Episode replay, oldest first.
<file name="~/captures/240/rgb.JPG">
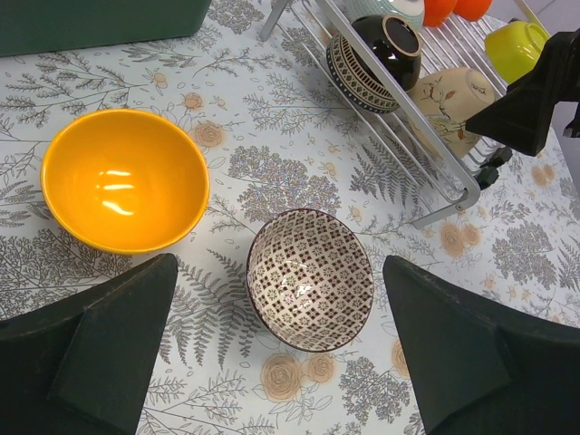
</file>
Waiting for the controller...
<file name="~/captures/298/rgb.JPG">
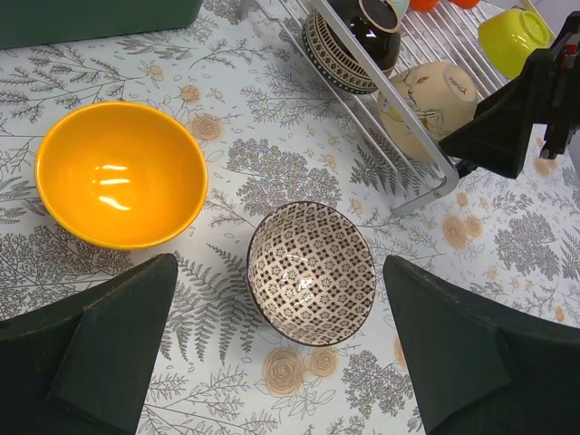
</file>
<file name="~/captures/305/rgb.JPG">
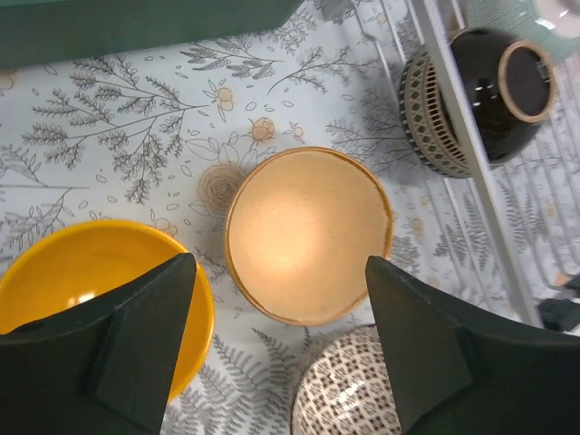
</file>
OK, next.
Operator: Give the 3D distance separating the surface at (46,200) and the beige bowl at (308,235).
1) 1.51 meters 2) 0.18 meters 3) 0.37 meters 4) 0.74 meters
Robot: 2) 0.18 meters
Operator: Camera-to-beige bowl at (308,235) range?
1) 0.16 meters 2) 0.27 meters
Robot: 2) 0.27 meters
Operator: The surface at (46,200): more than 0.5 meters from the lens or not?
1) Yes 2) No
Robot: 2) No
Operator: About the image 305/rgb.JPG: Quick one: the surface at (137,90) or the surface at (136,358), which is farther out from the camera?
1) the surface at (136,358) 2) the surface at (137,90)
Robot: 2) the surface at (137,90)
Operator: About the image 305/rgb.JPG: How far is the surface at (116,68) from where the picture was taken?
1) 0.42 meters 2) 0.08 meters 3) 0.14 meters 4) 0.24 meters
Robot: 4) 0.24 meters
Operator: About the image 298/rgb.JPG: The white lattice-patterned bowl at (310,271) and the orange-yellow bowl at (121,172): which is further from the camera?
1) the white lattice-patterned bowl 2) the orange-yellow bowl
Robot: 1) the white lattice-patterned bowl
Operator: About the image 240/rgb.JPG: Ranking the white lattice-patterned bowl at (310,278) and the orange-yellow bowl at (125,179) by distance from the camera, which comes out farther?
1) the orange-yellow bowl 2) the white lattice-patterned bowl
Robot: 2) the white lattice-patterned bowl
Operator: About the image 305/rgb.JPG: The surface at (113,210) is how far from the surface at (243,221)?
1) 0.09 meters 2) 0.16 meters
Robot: 1) 0.09 meters
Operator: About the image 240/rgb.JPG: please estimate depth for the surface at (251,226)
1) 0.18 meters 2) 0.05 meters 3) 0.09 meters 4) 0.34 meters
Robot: 4) 0.34 meters
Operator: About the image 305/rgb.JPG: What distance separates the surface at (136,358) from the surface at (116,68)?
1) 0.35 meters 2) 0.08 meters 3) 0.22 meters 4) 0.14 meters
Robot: 3) 0.22 meters
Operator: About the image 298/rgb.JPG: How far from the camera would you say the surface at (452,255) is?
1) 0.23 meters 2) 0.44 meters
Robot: 2) 0.44 meters
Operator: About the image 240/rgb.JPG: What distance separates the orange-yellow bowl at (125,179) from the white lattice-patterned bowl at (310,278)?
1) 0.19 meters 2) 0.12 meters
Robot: 1) 0.19 meters
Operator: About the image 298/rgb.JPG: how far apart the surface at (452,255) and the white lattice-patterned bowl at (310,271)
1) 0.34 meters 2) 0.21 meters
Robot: 2) 0.21 meters
